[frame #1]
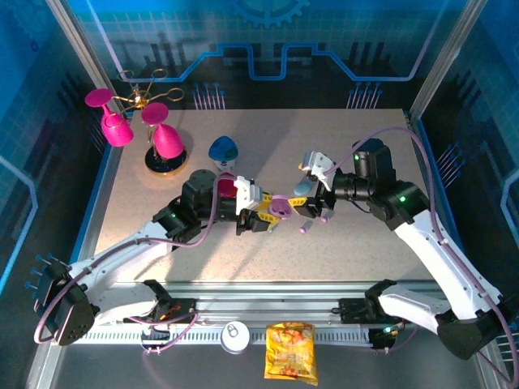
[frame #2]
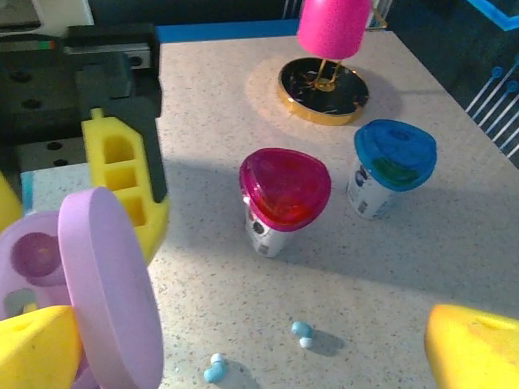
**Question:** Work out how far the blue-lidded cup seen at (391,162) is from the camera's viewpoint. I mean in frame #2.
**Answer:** 44.6 centimeters

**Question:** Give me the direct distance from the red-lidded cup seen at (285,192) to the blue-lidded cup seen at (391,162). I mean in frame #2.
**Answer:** 13.8 centimeters

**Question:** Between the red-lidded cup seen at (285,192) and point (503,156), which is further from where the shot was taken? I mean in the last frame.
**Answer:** point (503,156)

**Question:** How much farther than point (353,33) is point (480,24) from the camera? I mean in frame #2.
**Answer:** 18.6 centimeters

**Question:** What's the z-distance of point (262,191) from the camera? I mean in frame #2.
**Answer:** 38.8 centimeters

